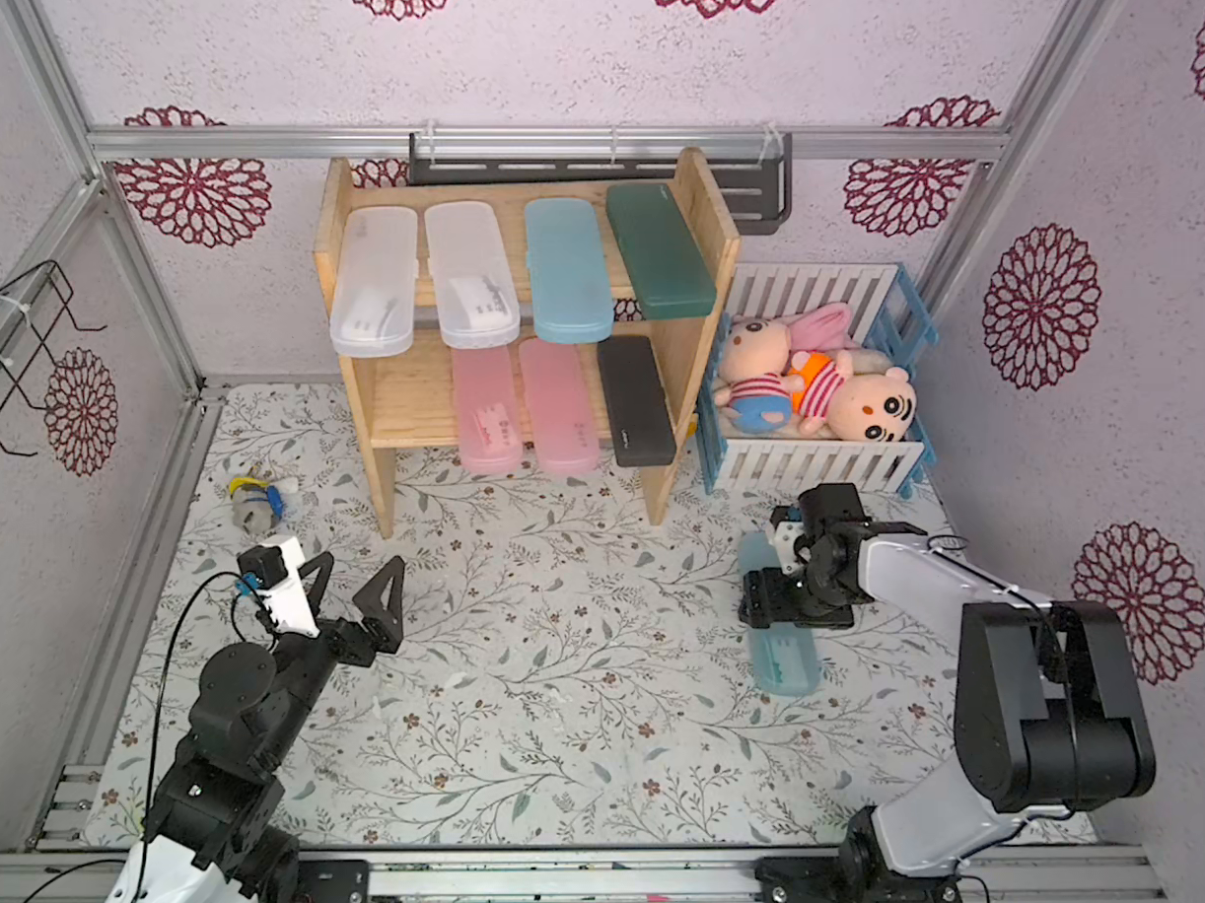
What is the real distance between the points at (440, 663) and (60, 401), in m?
0.584
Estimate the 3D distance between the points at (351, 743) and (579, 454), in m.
0.432
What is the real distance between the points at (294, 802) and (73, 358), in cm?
62.5
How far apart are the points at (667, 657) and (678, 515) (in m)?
0.222
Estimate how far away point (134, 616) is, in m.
0.984
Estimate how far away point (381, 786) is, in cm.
83.1
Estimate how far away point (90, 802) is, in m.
0.828
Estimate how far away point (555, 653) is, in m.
0.934
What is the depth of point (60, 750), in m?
0.903
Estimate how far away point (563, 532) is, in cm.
104.9
